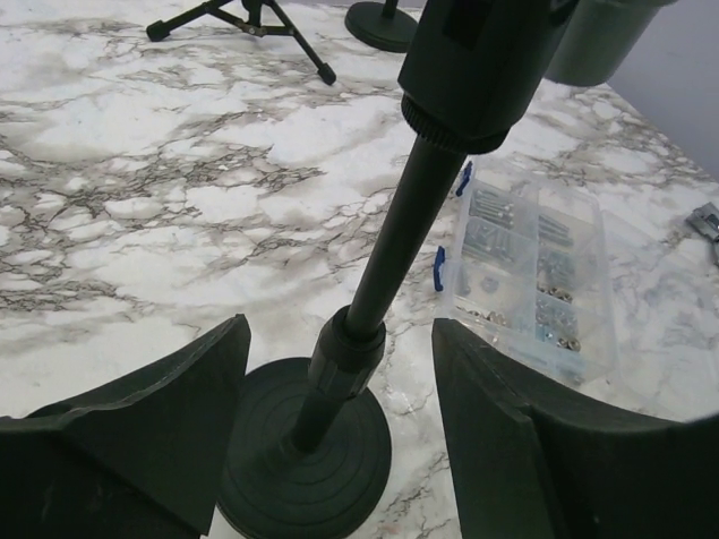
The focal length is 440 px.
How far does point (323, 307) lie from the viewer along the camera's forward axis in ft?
1.08

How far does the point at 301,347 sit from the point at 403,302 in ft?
0.30

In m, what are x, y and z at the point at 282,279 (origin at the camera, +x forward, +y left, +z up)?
(0.336, 0.058, -0.007)

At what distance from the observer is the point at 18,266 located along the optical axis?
0.29m

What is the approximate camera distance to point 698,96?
2.086 ft

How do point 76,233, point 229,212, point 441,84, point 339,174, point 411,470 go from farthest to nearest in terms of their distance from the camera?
point 339,174 → point 229,212 → point 76,233 → point 411,470 → point 441,84

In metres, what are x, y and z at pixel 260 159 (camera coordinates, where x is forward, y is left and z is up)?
(0.407, 0.090, 0.101)

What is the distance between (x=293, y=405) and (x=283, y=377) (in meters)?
0.02

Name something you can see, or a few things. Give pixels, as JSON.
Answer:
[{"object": "clear parts box", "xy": [530, 275]}]

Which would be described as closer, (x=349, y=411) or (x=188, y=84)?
(x=349, y=411)

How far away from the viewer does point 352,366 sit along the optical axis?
150 mm

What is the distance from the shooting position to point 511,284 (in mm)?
386

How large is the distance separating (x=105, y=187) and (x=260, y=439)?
0.23 m

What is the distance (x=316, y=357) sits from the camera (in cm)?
16.2

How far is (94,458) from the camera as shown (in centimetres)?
6.2

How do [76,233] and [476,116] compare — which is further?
[76,233]

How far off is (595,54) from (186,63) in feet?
1.54

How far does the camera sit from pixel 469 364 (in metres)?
0.10
